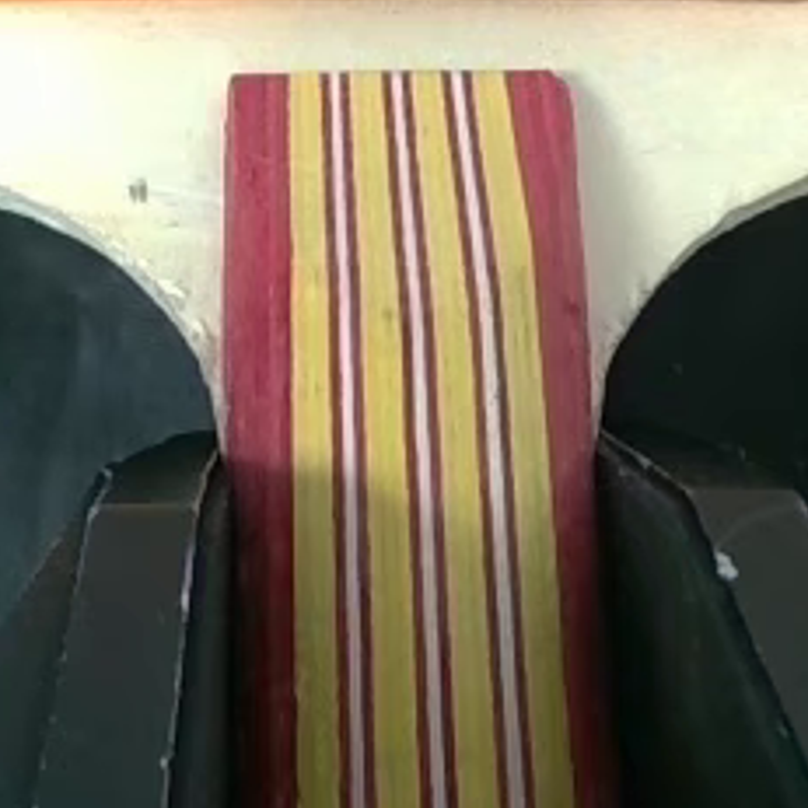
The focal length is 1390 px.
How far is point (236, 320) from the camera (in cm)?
9.2
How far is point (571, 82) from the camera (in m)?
0.102
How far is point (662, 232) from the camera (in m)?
0.098
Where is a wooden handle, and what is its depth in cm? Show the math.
Position in the image: (410, 358)
Endpoints: (250, 625), (599, 611)
Apparent span = √((599 - 250)² + (625 - 611)²) = 349 px
Physical span ≈ 2.1 cm
Depth = focal length · physical span / apparent span = 1390 · 2.1 / 349 = 8.4 cm
